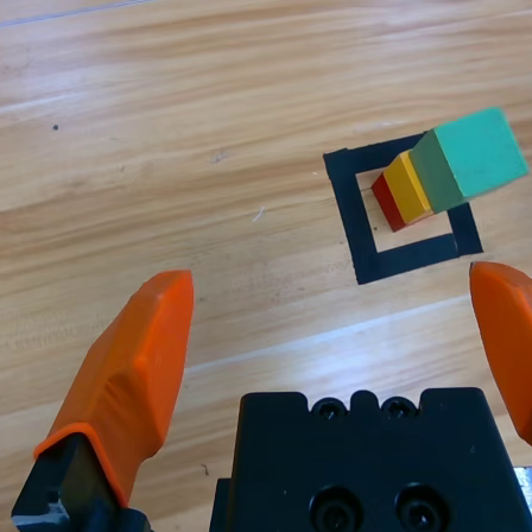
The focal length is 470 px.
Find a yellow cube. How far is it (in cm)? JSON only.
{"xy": [404, 183], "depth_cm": 28.8}
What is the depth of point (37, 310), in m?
0.321
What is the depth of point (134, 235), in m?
0.335
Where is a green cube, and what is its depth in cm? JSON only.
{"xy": [464, 158], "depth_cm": 24.0}
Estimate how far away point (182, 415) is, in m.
0.320
